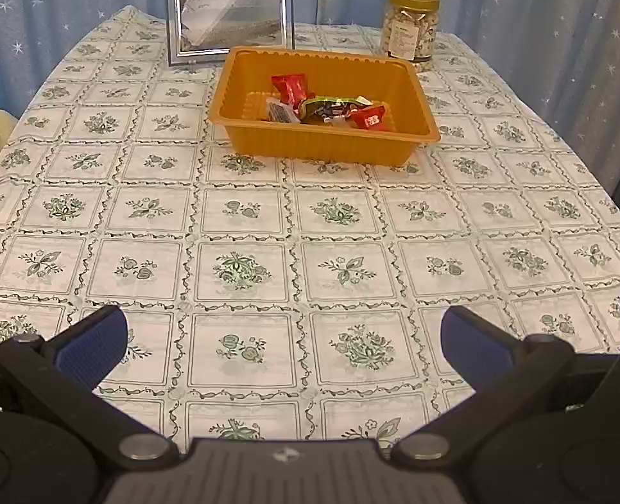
### What's the additional depth of the spot at pixel <56, 117> compared with the spot at pixel <472, 276>?
A: 0.091 m
B: 0.129 m
B

### What's the additional depth of the spot at pixel <49, 202> compared with the spot at pixel <406, 382>?
A: 0.104 m
B: 0.050 m
C: 0.450 m
D: 0.216 m
A

### What's the additional depth of the spot at pixel <260, 81> compared with the spot at pixel <445, 291>?
A: 0.123 m
B: 0.224 m
B

### Depth to the spot at pixel <561, 252>, please.
A: 0.168 m
B: 0.855 m
C: 0.497 m
D: 0.289 m
C

### What distance is there between the spot at pixel <260, 81> and the spot at pixel <561, 252>?
A: 0.240 m
B: 0.944 m
C: 0.476 m
D: 0.121 m
C

